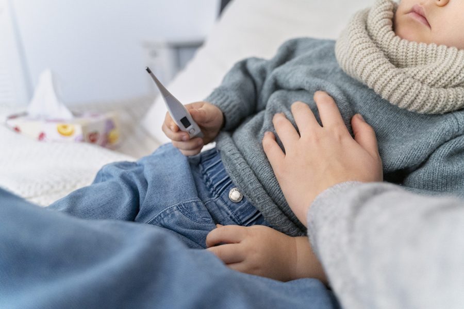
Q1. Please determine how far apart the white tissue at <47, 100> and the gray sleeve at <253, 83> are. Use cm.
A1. It's about 54.8 cm.

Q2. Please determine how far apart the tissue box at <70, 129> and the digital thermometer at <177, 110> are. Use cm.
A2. It's about 46.3 cm.

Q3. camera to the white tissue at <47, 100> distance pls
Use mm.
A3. Maybe 1253 mm.

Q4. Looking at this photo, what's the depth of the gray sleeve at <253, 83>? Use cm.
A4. I'd say 93.0 cm.

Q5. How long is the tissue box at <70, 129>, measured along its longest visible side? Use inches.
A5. Approximately 9.0 in.

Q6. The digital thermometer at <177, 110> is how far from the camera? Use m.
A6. It's roughly 0.752 m from the lens.

